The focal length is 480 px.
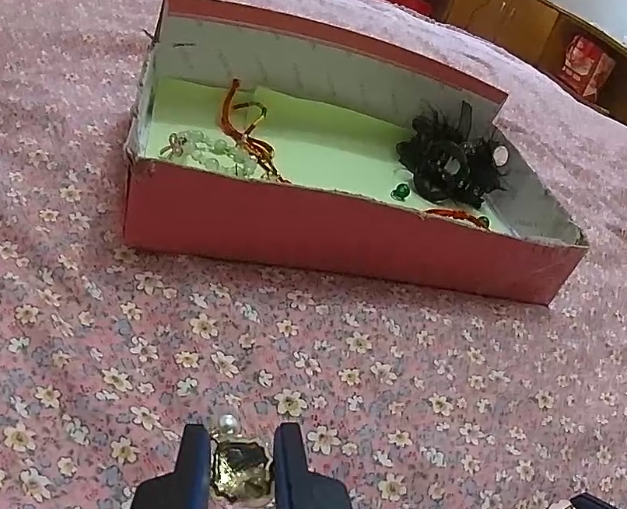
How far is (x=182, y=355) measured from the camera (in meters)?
0.179

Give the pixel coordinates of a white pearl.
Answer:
[227, 426]

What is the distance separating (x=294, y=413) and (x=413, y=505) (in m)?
0.060

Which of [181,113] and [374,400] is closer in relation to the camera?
[374,400]

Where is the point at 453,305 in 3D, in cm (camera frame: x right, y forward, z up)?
(7.7, 25.5, -2.6)

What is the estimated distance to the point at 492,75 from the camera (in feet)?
2.066

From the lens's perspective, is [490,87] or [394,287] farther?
[490,87]

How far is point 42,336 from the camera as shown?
0.159m

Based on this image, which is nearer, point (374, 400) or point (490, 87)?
point (374, 400)

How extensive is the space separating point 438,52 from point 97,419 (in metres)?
0.632

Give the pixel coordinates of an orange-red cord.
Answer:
(242, 120)

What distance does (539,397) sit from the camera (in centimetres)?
22.5

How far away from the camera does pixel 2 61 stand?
31.9 centimetres

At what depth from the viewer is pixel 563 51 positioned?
2000 mm

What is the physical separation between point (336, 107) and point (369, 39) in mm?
57

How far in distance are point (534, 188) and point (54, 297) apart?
0.331 metres

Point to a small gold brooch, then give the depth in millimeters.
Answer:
[242, 472], 110 millimeters

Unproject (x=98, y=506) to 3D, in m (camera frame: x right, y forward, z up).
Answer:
(-0.066, 0.124, -0.079)

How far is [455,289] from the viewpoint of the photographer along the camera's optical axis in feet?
0.868

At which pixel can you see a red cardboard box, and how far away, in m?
(346, 231), 0.217 m

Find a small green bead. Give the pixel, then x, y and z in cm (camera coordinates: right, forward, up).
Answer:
(401, 192), at (5.9, 31.7, 4.2)

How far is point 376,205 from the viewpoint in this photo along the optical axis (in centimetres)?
20.6
